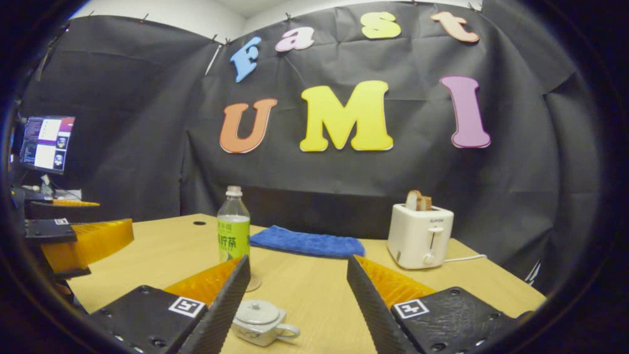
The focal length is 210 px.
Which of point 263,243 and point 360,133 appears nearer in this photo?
point 263,243

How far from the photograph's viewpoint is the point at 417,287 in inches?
3.39

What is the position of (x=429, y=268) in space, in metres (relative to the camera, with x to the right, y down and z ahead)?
(0.299, 0.269, 0.404)

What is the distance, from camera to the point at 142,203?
0.73m

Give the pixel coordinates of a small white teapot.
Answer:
[259,320]

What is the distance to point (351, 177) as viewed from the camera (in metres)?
0.69

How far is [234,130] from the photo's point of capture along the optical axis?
897 mm

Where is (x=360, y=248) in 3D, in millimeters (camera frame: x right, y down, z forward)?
(135, 237, 540)

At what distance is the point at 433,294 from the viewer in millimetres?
68

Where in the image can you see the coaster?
(254, 283)

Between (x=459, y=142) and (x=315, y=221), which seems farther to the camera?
(x=315, y=221)

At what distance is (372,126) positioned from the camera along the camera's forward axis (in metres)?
0.67

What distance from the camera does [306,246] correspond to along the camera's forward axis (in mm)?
556

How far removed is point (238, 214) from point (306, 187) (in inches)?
17.01

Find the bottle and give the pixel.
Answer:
(233,229)

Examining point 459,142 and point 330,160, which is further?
point 330,160

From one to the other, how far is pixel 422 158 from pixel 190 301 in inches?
27.24

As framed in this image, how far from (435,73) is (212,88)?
118.8cm

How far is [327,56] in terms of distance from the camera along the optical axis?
765 millimetres

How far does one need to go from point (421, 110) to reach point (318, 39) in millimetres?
667
